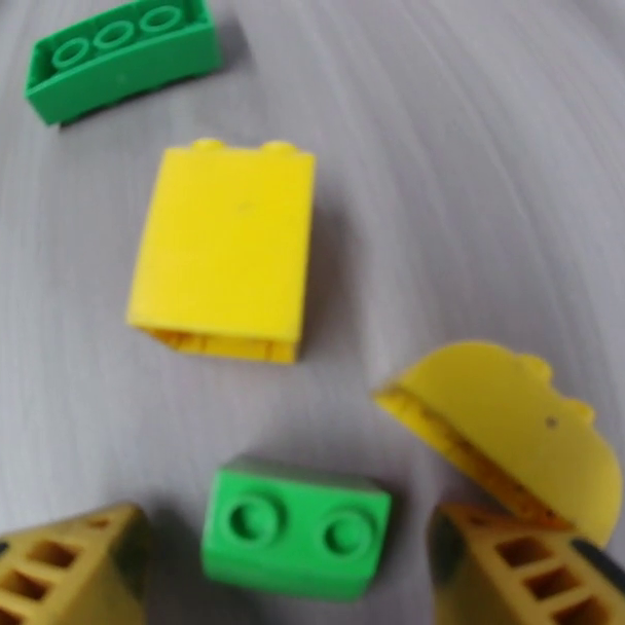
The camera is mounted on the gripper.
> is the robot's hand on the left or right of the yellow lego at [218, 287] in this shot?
Right.
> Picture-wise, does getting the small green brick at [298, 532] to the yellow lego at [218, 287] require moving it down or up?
Up.
